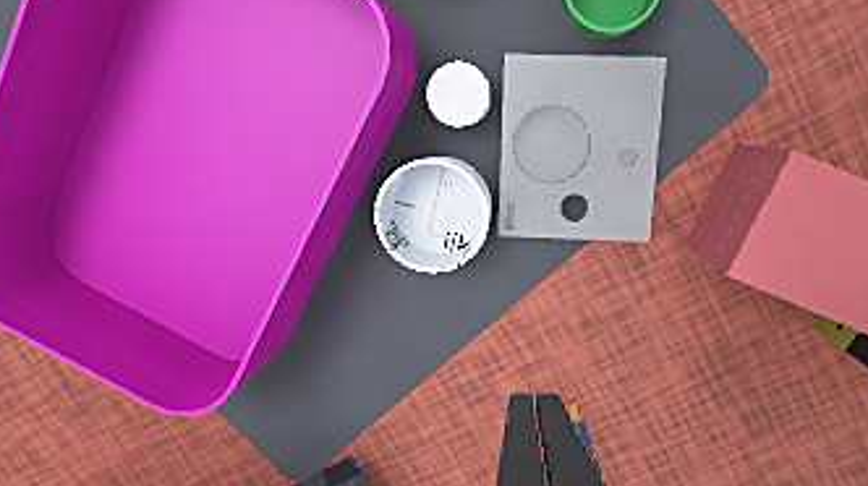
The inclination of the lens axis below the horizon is 75 degrees.
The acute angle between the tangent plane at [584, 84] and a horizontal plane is 0 degrees.
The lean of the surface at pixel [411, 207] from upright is 90 degrees.
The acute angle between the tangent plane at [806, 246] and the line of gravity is 90 degrees.
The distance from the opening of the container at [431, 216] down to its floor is 39 mm.
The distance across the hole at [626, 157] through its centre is 12 mm.
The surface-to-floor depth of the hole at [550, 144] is 7 mm.
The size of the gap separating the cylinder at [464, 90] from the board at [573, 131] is 8 mm.
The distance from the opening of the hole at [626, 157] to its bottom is 4 mm.
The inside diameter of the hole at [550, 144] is 49 mm.
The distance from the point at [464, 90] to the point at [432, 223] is 92 mm.
